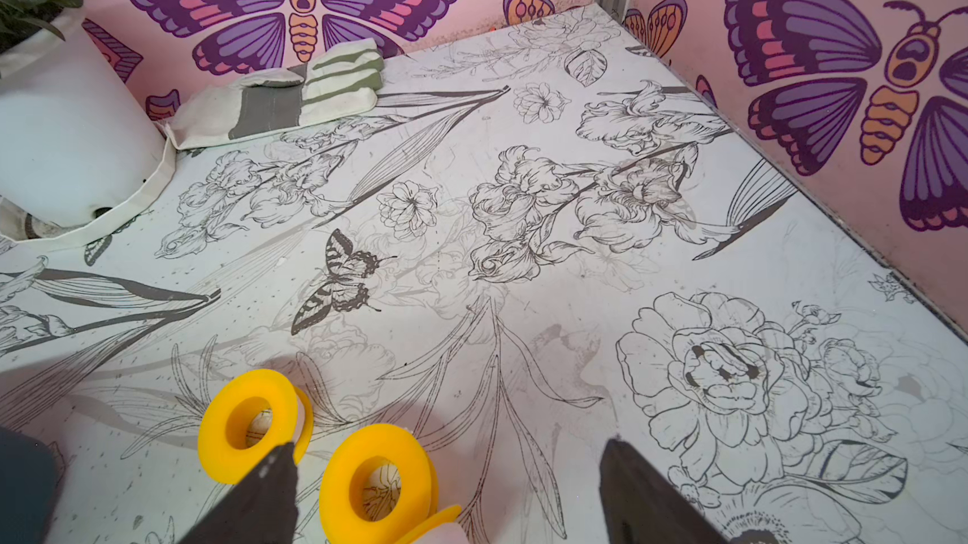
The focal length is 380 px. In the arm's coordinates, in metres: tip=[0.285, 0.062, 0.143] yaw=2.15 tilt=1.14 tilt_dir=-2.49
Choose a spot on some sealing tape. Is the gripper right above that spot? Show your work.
Sealing tape: at (377, 445)
Spot straight below the gripper: (485, 522)
Offset right in the picture ≈ -0.056 m
Offset up in the picture ≈ 0.031 m
Picture right, in the arm's axes = (cos(yaw), sin(yaw)) = (cos(2.15), sin(2.15)) = (-0.547, 0.837)
Picture up, in the arm's axes = (-sin(yaw), cos(yaw)) = (-0.837, -0.547)
Move = offset right × picture right + offset up × picture up = -0.056 × (-0.547, 0.837) + 0.031 × (-0.837, -0.547) = (0.005, -0.064) m
Target = tip + move = (0.285, 0.062) + (0.005, -0.064) = (0.290, -0.002) m
Length of the move = √(0.005² + (-0.064)²) = 0.064 m
Lined up (within 0.02 m)? 0.064 ≥ 0.02, so no
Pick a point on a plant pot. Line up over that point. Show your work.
Plant pot: at (49, 132)
Spot straight below the gripper: (485, 522)
Offset right in the picture ≈ -0.335 m
Offset up in the picture ≈ 0.236 m
Picture right, in the arm's axes = (cos(yaw), sin(yaw)) = (cos(2.15), sin(2.15)) = (-0.547, 0.837)
Picture up, in the arm's axes = (-sin(yaw), cos(yaw)) = (-0.837, -0.547)
Move = offset right × picture right + offset up × picture up = -0.335 × (-0.547, 0.837) + 0.236 × (-0.837, -0.547) = (-0.014, -0.409) m
Target = tip + move = (0.285, 0.062) + (-0.014, -0.409) = (0.271, -0.347) m
Length of the move = √((-0.014)² + (-0.409)²) = 0.409 m
Lined up before moving (within 0.02 m)? 0.409 ≥ 0.02, so no
